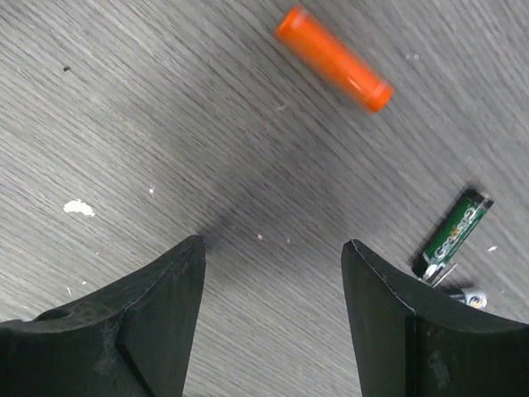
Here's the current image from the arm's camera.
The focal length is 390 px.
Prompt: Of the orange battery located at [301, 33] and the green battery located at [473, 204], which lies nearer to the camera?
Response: The orange battery

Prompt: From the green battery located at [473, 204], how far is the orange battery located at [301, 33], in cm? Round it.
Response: ~9 centimetres

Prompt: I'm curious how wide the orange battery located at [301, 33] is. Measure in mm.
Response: ~12 millimetres

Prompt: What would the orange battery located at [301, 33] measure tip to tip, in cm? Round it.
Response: ~4 centimetres

